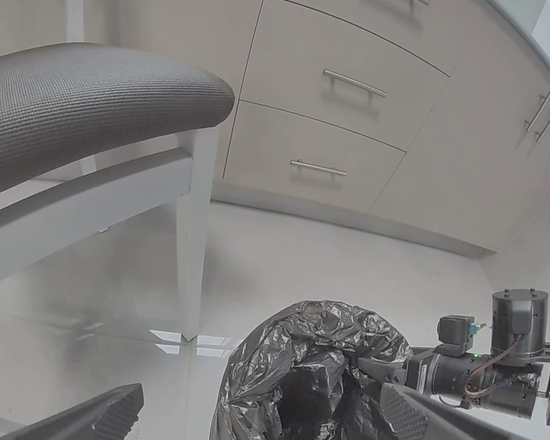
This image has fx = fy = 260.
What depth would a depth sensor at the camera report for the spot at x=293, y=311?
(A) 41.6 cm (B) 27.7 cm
B
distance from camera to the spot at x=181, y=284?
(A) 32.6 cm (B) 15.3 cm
A
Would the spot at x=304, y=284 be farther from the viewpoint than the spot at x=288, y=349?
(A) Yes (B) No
A
